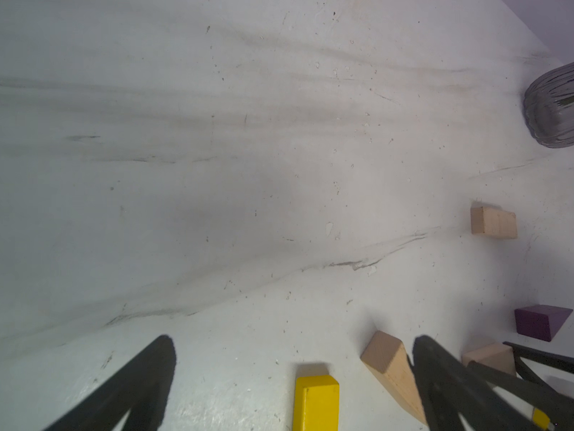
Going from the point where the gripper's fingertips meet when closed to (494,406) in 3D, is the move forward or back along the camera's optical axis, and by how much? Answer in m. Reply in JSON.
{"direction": "back", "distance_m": 0.036}

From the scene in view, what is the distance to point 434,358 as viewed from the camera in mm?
81

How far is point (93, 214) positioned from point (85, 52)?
0.098m

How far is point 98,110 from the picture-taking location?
0.519 feet

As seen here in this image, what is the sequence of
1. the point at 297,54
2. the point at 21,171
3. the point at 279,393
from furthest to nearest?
the point at 297,54 → the point at 279,393 → the point at 21,171

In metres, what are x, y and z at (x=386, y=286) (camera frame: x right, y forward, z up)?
(0.090, 0.214, -0.060)

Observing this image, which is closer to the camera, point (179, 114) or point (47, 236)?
point (47, 236)

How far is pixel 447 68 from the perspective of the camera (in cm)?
28.0

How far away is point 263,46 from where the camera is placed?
0.663 feet

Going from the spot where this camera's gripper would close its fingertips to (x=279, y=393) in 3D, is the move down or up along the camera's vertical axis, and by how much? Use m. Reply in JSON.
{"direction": "down", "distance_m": 0.069}

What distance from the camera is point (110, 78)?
16.3 cm

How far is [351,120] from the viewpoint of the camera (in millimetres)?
223

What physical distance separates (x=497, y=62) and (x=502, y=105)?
0.061m

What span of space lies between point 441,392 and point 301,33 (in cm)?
25.3

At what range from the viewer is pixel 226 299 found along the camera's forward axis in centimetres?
16.9

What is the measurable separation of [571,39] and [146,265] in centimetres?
65.9

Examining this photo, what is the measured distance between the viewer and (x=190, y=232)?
0.548ft

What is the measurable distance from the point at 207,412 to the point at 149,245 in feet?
0.350

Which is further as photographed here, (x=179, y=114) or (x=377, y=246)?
(x=377, y=246)

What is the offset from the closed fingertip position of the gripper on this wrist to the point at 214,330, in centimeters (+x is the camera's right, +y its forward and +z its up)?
(-5.2, 6.9, -2.2)

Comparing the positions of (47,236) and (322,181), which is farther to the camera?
(322,181)

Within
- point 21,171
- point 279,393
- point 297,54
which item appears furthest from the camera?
point 297,54

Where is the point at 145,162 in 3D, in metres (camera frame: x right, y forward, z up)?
(-0.093, 0.163, 0.033)

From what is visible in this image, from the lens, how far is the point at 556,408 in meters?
0.173

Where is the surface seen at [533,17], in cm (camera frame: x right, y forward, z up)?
(38.2, 35.3, 28.7)

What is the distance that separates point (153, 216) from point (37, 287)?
6.6cm

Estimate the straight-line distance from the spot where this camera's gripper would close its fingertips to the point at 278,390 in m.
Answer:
0.103
